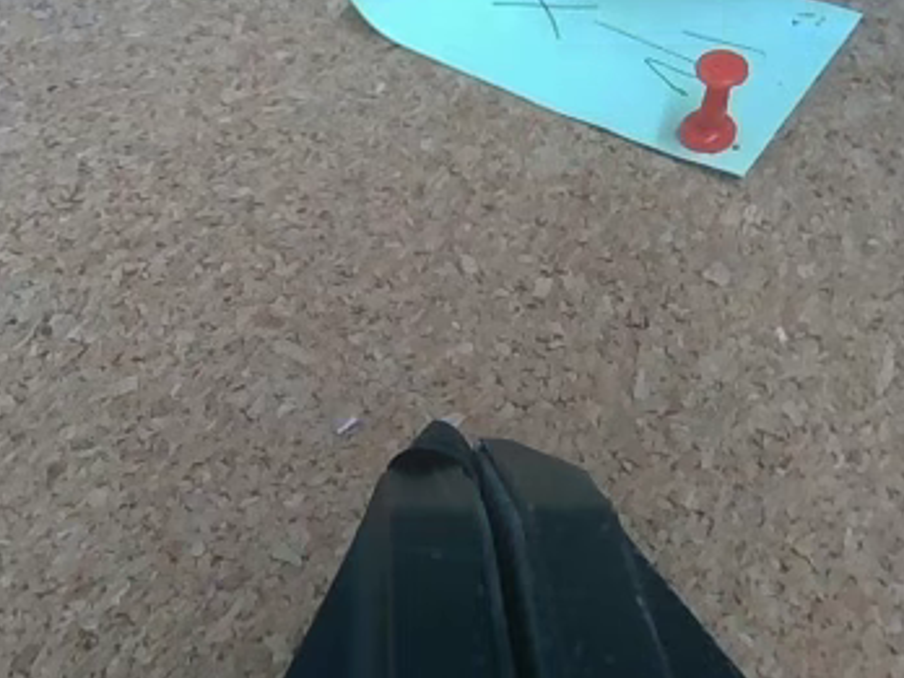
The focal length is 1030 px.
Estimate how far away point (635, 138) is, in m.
0.14
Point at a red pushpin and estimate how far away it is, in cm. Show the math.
Location: (710, 131)
Edges: (701, 153), (729, 50)
Size in the image = √((729 - 701)² + (153 - 50)²) = 107 px
Actual size ≈ 1.4 cm
Distance = focal length × actual size / size in the image = 1030 × 1.4 / 107 = 13.5 cm
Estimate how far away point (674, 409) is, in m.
0.12
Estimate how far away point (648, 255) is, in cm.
13.1
